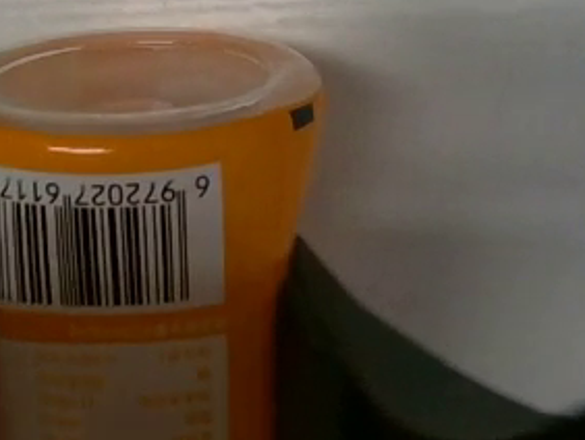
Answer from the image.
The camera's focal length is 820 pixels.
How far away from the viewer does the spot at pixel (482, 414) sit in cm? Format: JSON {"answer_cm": 7.4}
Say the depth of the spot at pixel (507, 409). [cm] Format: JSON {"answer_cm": 7.9}
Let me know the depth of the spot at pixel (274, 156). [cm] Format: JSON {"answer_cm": 11.2}
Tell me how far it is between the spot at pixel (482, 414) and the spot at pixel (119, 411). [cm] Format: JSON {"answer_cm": 5.7}
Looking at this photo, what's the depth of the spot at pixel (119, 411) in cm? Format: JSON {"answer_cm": 11.4}
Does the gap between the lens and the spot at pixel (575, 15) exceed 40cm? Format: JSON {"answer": false}
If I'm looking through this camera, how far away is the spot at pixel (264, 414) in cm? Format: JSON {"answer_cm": 12.5}
